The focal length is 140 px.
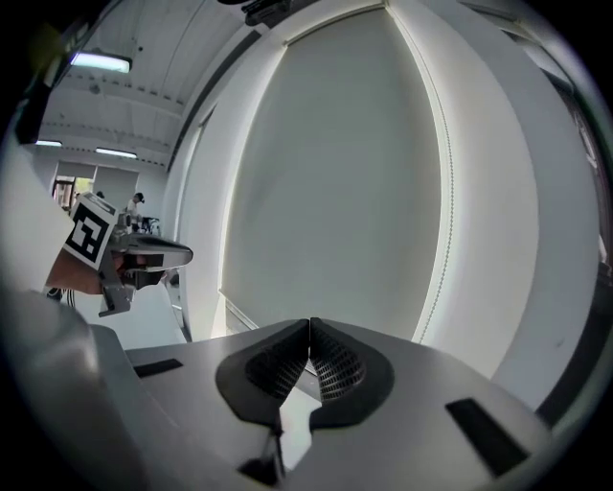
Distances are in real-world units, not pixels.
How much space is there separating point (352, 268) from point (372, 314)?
10.8cm

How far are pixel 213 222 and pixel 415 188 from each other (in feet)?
2.522

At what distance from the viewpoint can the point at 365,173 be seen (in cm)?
29.1

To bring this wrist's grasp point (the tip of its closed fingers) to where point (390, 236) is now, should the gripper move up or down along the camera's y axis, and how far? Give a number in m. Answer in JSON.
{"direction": "up", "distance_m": 0.071}

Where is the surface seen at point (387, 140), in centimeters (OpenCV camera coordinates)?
(17.6, -23.6, 25.9)

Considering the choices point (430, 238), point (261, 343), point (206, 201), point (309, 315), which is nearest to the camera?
point (261, 343)

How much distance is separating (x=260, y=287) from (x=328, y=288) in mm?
267

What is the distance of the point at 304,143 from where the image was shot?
1.291 feet

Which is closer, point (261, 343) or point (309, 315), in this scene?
point (261, 343)

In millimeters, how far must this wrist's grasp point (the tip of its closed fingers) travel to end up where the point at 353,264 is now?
224

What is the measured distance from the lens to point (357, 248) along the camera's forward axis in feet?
0.986

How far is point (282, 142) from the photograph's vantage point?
45.2 centimetres

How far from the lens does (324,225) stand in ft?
1.144

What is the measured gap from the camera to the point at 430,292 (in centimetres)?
21.2

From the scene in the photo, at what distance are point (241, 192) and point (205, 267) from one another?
1.310 feet

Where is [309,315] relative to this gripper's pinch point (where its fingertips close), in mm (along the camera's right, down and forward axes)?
(10, 133, 261)

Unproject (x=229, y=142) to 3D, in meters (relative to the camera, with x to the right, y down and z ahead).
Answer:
(-0.401, -0.523, 0.589)

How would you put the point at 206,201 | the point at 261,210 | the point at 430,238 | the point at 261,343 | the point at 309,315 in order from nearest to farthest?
the point at 261,343 < the point at 430,238 < the point at 309,315 < the point at 261,210 < the point at 206,201

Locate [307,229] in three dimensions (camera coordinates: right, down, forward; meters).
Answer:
(-0.002, -0.042, 0.377)

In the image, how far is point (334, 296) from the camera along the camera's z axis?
0.329m

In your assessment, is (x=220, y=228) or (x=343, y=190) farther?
(x=220, y=228)

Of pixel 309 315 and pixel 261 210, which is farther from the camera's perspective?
pixel 261 210

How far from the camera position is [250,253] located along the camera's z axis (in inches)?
20.60

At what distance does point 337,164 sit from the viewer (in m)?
0.330

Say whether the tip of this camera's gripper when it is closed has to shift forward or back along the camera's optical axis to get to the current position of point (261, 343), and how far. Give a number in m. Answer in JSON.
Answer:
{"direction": "back", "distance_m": 0.038}

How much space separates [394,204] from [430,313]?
0.217 meters

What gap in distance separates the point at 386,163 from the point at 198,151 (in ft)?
2.973
